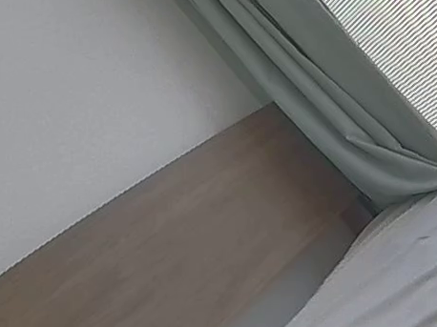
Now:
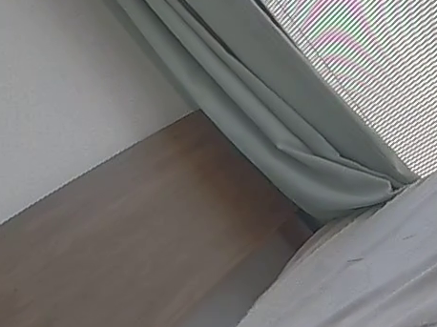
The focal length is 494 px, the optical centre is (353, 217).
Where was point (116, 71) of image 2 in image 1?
[194, 67]
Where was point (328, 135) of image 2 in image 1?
[391, 127]
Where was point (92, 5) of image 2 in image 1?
[167, 6]
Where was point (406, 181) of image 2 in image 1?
out of view
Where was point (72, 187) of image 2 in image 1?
[163, 172]
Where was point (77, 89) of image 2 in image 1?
[161, 83]
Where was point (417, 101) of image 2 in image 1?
out of view
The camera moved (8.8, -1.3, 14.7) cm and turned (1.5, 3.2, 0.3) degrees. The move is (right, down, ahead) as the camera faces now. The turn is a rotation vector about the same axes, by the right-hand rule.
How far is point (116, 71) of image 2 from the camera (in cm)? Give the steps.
Match in image 1: (194, 67)
Lens distortion: too large to triangulate
Depth by eye ≈ 122.3 cm
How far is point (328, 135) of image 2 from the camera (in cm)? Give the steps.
Match in image 1: (391, 127)
Lens distortion: small
Without the rotation = (391, 127) rotated by (-1.5, -3.2, -0.3) degrees = (363, 140)
Disparity in x = 363 - 328 = 35 px
Pixels from centre = 363 - 353 = 10 px
Depth = (focal length * move right - pixels from centre * move ahead) / disparity = (494 * 8.8 - 10 * 14.7) / 35 = (4347.2 - 147) / 35 = 4200.2 / 35 = 120.0 cm
